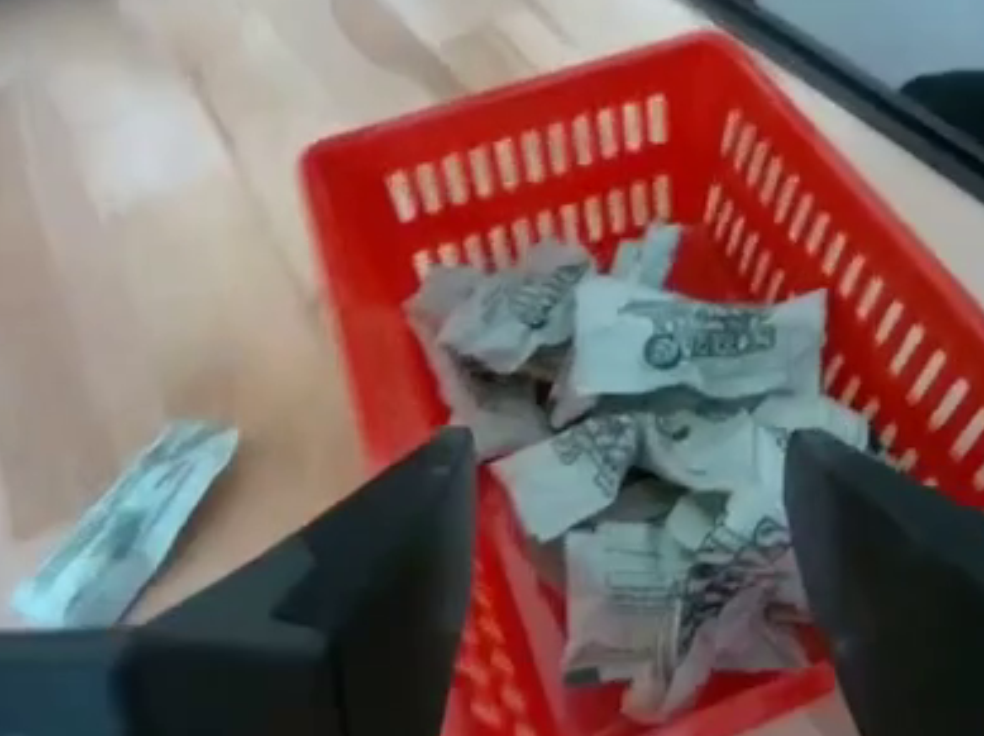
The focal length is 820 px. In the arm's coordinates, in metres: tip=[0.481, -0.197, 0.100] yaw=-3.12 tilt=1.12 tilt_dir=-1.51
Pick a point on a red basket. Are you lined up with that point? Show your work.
Red basket: at (656, 135)
Going straight down, the gripper lands at: (641, 630)
Error right in the image ≈ 0.013 m
Error up in the image ≈ 0.127 m
Image right, in the arm's axes = (cos(yaw), sin(yaw)) = (cos(-3.12), sin(-3.12)) = (-1.000, -0.022)
Image up, in the arm's axes = (-sin(yaw), cos(yaw)) = (0.022, -1.000)
Move = error right × image right + error up × image up = 0.013 × (-1.000, -0.022) + 0.127 × (0.022, -1.000) = (-0.010, -0.127) m
Goal = tip + move = (0.481, -0.197) + (-0.010, -0.127) = (0.471, -0.324) m
Length of the move = √((-0.010)² + (-0.127)²) = 0.127 m
Lined up (within 0.02 m)? 0.127 ≥ 0.02, so no
